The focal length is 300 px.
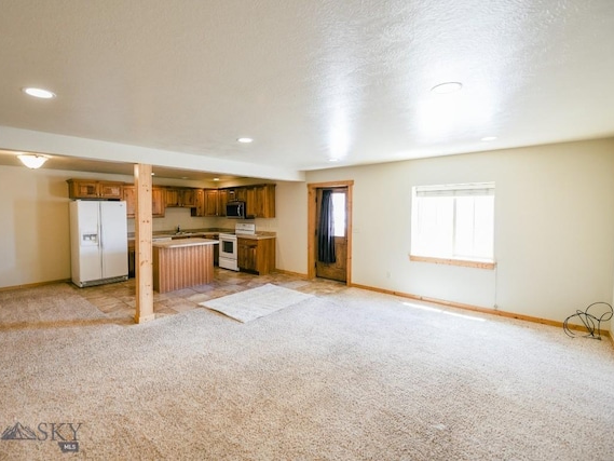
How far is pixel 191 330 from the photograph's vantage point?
12.5ft

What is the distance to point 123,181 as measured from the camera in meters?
6.74

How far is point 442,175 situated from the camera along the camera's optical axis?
16.2 ft

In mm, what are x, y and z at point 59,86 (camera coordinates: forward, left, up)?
(2018, 1733, 1005)

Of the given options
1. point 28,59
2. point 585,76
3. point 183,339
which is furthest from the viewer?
point 183,339

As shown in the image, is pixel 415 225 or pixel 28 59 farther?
pixel 415 225

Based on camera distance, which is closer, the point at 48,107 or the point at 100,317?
the point at 48,107

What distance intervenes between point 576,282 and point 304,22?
4643 millimetres

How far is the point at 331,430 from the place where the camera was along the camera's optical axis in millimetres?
2116

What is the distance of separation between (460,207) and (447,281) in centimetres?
122

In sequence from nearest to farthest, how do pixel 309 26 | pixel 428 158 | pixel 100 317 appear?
pixel 309 26
pixel 100 317
pixel 428 158

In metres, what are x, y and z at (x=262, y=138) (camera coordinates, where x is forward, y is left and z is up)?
(3.60, 0.55, 1.12)

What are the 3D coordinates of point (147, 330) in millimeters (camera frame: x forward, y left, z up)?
(3796, 2086, -1306)

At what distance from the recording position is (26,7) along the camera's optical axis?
120cm

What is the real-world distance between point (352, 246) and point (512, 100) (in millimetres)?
3984

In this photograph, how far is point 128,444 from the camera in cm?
193

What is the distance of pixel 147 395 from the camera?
2.46 m

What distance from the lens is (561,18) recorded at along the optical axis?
4.51 ft

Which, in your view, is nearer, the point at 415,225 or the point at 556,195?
the point at 556,195

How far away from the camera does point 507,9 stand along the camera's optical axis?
129cm

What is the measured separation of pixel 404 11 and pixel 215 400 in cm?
285

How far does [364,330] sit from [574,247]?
2913 millimetres

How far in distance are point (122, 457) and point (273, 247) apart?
19.1 ft
